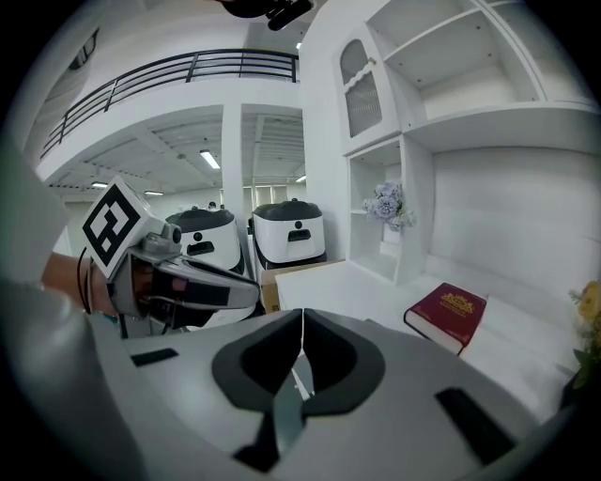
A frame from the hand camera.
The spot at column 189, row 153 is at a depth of 2.59 m.
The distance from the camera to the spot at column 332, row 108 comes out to 0.93 m.
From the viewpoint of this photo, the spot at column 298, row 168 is 4.35 m away.
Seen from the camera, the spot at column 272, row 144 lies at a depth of 2.93 m.
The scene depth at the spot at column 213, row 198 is 5.02 m.
